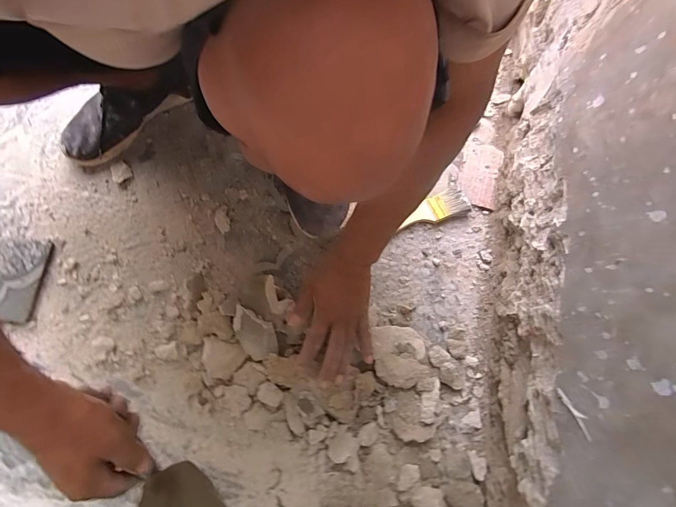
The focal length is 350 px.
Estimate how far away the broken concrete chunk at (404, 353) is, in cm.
51.6
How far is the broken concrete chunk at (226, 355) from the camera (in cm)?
53.1
